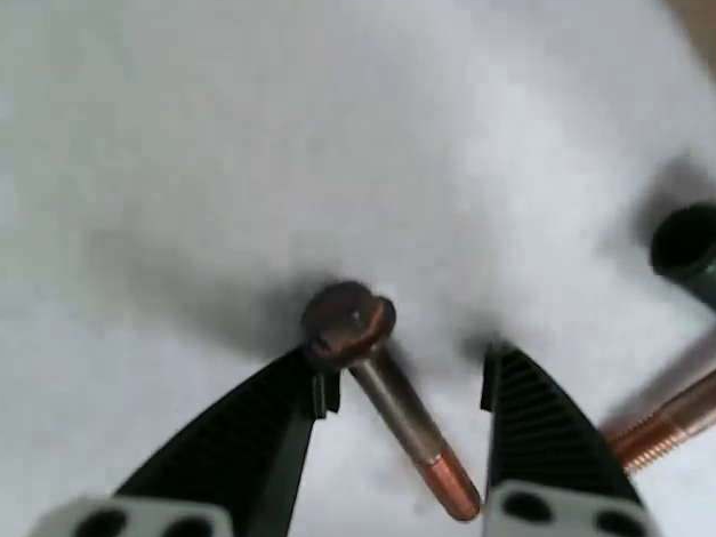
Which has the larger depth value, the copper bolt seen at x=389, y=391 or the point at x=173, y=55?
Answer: The farther one is the copper bolt seen at x=389, y=391.
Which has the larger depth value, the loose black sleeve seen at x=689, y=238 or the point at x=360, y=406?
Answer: The farther one is the point at x=360, y=406.
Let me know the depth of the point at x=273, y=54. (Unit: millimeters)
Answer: 103 mm, roughly.
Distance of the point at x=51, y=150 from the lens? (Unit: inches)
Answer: Maybe 4.3 in.
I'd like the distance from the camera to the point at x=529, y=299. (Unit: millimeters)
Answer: Looks like 125 mm.
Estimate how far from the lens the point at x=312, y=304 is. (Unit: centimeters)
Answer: Around 12.2 cm.
